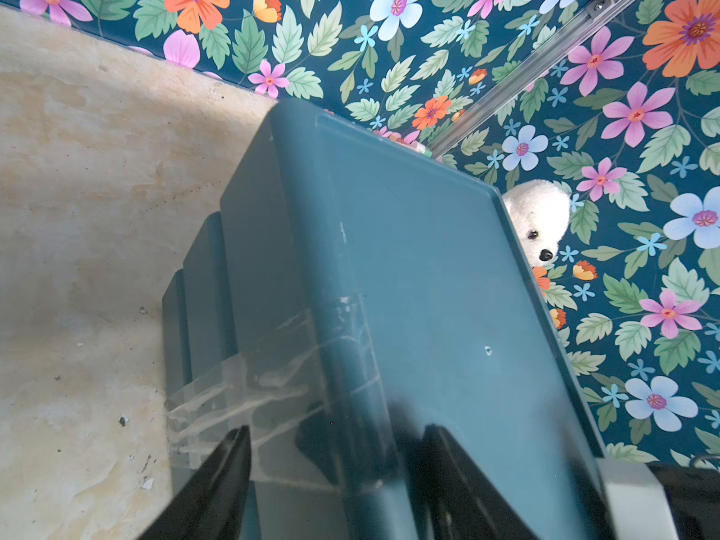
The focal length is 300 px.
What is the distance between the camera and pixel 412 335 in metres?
0.113

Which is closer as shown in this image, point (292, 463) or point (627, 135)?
point (292, 463)

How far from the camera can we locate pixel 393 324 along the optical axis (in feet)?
0.358

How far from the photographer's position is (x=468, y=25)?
20.10 inches

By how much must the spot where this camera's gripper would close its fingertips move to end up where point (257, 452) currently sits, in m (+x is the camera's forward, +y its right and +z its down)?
(0.015, -0.032, 0.012)

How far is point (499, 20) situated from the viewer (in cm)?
52.1

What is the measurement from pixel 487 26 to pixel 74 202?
24.83 inches

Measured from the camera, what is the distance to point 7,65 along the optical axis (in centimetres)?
23.9

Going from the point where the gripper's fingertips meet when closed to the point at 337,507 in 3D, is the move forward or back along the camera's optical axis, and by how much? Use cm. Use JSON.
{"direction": "back", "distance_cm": 1.8}

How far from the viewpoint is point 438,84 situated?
1.982 feet

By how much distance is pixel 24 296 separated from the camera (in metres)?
0.196

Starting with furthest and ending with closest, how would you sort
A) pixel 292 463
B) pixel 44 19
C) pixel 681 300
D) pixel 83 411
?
1. pixel 681 300
2. pixel 44 19
3. pixel 83 411
4. pixel 292 463

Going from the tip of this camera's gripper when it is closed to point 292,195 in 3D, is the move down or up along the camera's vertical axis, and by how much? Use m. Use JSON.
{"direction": "up", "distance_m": 0.076}

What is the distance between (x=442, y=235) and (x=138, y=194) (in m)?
0.278

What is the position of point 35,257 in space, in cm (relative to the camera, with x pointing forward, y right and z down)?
(20.7, -24.0, -0.9)

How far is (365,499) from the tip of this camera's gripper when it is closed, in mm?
23

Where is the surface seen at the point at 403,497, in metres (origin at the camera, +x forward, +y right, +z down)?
(0.078, 0.011, 0.055)

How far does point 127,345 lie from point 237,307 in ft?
0.524

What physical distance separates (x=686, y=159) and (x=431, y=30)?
17.85 inches

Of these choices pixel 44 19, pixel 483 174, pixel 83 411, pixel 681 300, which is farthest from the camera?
pixel 483 174

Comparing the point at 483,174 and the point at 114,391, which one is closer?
the point at 114,391

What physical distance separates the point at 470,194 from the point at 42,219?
32.0cm

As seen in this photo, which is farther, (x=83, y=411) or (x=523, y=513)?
(x=83, y=411)

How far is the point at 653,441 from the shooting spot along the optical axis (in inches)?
22.62

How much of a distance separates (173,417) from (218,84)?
14.94 inches

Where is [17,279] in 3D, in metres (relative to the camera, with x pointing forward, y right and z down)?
(0.197, -0.242, 0.006)

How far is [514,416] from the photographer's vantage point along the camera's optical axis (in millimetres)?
138
